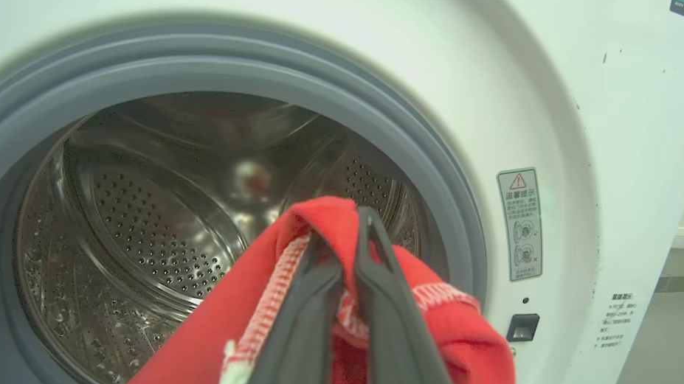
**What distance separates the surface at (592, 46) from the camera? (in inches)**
7.5

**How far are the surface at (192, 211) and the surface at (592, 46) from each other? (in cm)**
53.6

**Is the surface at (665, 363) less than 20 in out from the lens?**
no

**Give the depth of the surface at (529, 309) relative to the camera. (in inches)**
10.3

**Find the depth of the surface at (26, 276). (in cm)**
26.6

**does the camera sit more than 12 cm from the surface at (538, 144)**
yes

